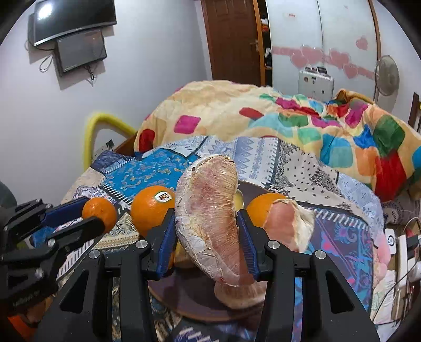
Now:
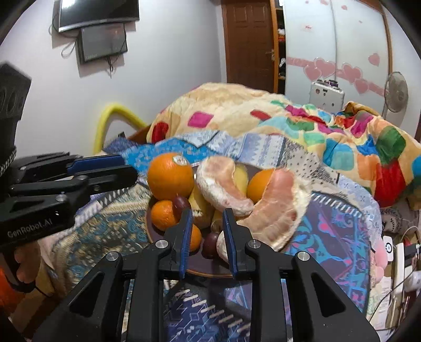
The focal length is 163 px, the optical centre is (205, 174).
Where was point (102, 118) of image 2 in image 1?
[88, 129]
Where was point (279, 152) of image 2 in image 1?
[275, 157]
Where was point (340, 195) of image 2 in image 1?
[343, 207]
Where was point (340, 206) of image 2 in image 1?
[343, 220]
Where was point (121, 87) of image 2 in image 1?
[104, 94]
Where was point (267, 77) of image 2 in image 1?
[252, 68]
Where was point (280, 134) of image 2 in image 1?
[274, 136]
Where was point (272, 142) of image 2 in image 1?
[265, 146]
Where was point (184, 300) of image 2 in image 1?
[188, 338]
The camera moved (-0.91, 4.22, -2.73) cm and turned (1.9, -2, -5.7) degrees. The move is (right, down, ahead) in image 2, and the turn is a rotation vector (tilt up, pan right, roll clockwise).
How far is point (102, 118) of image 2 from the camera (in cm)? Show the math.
In image 1: (88, 129)
Lens distortion: too large to triangulate
Depth ≈ 100.0 cm
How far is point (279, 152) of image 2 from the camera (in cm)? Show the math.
In image 1: (275, 157)
Lens distortion: too large to triangulate
Depth ≈ 36.6 cm
